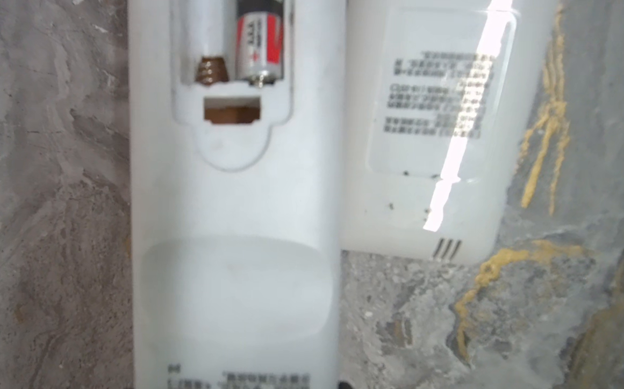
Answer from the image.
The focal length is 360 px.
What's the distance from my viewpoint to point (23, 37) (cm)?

Around 11.6 cm.

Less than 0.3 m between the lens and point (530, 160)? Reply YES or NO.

YES

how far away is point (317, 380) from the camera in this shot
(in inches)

The camera is 3.1 in from point (317, 380).

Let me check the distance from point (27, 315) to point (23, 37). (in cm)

Estimated: 11.1 cm.

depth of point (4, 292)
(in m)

I'd estimate 0.136 m.

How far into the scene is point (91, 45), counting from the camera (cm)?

About 11.7 cm.

